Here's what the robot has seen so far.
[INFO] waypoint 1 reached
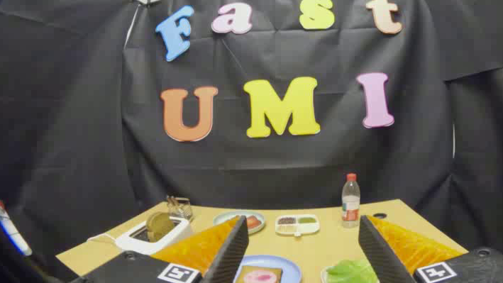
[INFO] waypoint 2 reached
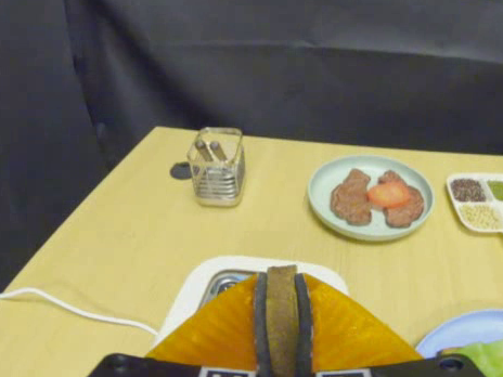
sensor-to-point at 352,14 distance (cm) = 61.9
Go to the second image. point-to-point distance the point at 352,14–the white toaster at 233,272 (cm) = 64.2
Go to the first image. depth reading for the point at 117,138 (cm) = 114.1
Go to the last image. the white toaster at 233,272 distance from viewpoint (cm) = 26.1
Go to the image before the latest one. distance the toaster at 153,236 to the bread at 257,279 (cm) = 26.6
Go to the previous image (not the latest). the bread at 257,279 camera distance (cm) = 46.1
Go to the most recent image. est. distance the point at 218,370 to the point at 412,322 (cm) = 36.9
